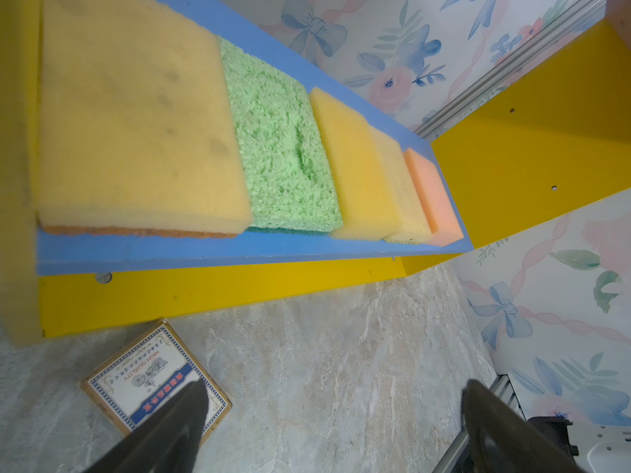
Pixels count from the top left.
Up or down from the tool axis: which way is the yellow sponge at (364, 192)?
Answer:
You'd move up.
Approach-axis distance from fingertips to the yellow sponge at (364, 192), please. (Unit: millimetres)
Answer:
It's 133 millimetres.
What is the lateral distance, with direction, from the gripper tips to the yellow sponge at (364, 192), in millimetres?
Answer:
My estimate is 26 millimetres to the right.
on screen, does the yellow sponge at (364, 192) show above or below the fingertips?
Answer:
The yellow sponge at (364, 192) appears above the fingertips in the 2D image.
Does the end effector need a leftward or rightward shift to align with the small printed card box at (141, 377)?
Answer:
That's left.
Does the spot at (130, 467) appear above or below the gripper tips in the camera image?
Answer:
The spot at (130, 467) appears below the gripper tips in the camera image.
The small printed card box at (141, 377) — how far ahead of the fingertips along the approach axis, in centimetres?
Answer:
6.8 centimetres.
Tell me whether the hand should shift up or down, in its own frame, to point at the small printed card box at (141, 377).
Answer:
Move the gripper down.
